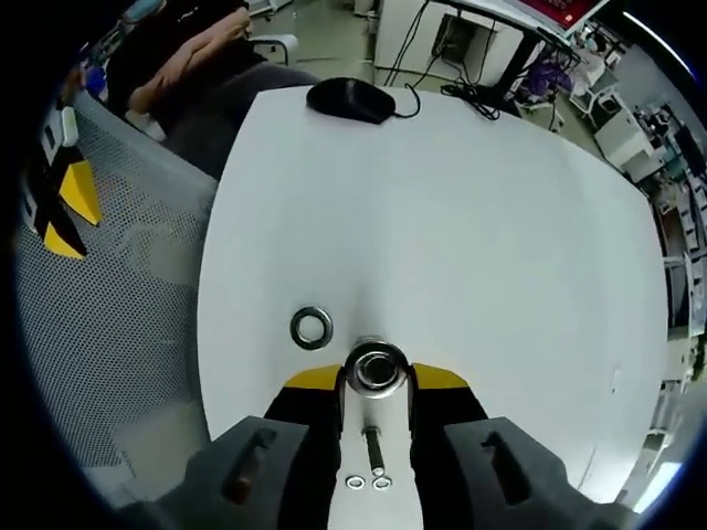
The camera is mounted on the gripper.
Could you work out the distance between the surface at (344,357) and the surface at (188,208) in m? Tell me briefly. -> Straight line: 0.220m.
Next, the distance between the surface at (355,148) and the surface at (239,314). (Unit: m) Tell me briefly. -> Best guess: 0.205m.
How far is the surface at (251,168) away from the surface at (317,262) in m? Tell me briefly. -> Somewhere around 0.136m.
